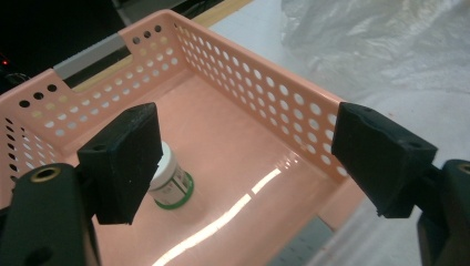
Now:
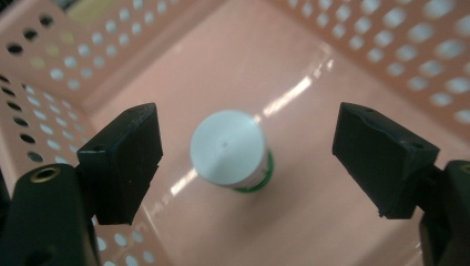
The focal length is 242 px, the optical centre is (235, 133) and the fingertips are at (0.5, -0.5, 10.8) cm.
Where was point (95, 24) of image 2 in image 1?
[86, 93]
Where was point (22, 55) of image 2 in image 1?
[27, 108]
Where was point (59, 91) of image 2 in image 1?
[47, 136]
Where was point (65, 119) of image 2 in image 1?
[45, 154]
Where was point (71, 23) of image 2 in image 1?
[69, 91]
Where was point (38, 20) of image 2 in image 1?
[46, 88]
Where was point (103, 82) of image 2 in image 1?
[83, 134]
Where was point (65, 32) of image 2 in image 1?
[63, 96]
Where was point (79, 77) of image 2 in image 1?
[65, 128]
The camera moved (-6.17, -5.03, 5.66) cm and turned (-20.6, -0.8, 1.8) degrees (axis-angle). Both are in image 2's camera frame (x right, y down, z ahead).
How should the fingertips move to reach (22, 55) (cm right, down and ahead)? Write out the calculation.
Match in image 1: (27, 108)
Lens distortion: small
Without the rotation = (27, 108) rotated by (20.6, 0.8, -1.8) degrees = (9, 21)
Shift in y = 21 - 55 = -34 px
Pixels from centre = 21 - 133 = -112 px
Depth = (focal length * move down - pixels from centre * move ahead) / shift = (242 * (-5.03) - (-112) * 5.66) / (-34) = (-1217.26 - (-633.92)) / (-34) = -583.34 / (-34) = 17.2 cm
Right of the camera ~ -15.3 cm
Down from the camera ~ -5.6 cm
Offset = (right, down, depth) - fingertips = (-15.3, -5.6, 17.2) - (0.5, -0.5, 10.8) = (-15.8, -5.1, 6.4) cm
If I closed now, would that point be between the fingertips? no
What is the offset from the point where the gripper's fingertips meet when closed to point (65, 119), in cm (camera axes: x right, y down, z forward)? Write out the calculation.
Match in image 1: (45, 154)
Lens distortion: small
Without the rotation = (45, 154) rotated by (20.6, 0.8, -1.8) degrees = (44, 72)
Shift in y = 72 - 119 = -47 px
Pixels from centre = 72 - 133 = -61 px
Depth = (focal length * move down - pixels from centre * move ahead) / shift = (242 * (-5.03) - (-61) * 5.66) / (-47) = (-1217.26 - (-345.26)) / (-47) = -872 / (-47) = 18.6 cm
Right of the camera = (x - centre x) * depth / focal length = (65 - 235) * 18.6 / 242 = -13.1 cm
Down from the camera = (y - centre y) * depth / focal length = (119 - 133) * 18.6 / 242 = -1.1 cm
Offset = (right, down, depth) - fingertips = (-13.1, -1.1, 18.6) - (0.5, -0.5, 10.8) = (-13.6, -0.6, 7.8) cm
If I closed now, would that point be between the fingertips? no
